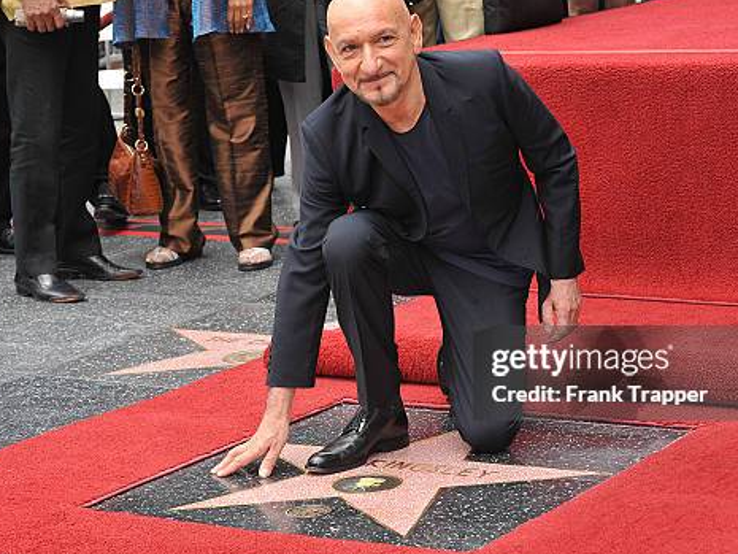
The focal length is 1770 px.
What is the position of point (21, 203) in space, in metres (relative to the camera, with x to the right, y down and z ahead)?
(-1.15, -0.24, 5.89)

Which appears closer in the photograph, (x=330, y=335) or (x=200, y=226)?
(x=330, y=335)

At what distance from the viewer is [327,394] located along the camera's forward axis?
14.3 feet

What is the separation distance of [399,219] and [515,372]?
432mm

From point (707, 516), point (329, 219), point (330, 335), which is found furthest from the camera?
point (330, 335)

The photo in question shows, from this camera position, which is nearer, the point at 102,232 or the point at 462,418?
the point at 462,418

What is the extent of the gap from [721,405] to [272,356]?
3.46 ft

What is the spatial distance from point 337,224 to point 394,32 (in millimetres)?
423

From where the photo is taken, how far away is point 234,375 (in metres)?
4.61

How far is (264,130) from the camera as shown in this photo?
6.36 m

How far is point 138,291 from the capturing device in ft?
19.8

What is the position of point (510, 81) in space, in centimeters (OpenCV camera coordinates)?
(30, -41, 373)

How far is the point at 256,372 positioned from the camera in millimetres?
4637

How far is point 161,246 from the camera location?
6519 millimetres

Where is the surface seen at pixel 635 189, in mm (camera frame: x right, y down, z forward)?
(692, -227, 4598)

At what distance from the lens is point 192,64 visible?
251 inches

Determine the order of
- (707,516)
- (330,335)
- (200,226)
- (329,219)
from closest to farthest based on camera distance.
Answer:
(707,516) → (329,219) → (330,335) → (200,226)

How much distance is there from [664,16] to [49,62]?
203 centimetres

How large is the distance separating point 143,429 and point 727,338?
4.53 ft

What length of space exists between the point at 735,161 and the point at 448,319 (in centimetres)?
95

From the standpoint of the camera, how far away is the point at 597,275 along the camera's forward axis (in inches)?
185

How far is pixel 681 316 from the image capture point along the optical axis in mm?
4361

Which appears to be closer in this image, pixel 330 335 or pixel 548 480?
pixel 548 480
